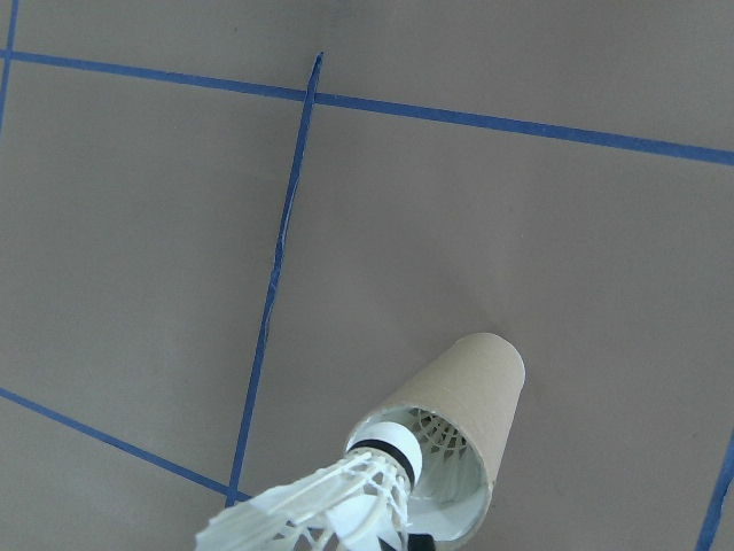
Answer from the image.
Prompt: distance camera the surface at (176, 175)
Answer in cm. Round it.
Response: 54

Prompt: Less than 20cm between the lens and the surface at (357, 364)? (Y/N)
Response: N

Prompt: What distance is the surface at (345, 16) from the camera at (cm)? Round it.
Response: 47

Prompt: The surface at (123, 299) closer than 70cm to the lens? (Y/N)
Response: Y

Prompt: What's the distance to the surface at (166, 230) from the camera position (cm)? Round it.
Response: 55

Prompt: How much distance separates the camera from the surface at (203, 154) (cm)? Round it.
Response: 53

